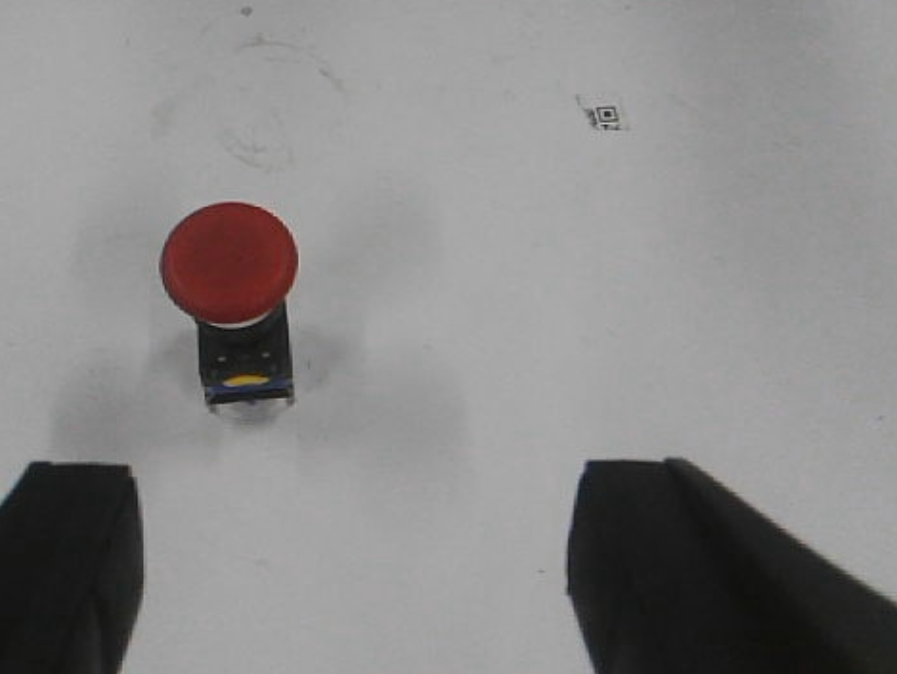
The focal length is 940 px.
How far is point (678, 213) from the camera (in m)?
0.371
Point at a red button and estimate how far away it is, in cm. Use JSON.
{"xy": [228, 265], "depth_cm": 26.2}
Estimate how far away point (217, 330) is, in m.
0.267
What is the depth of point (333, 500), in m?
0.311
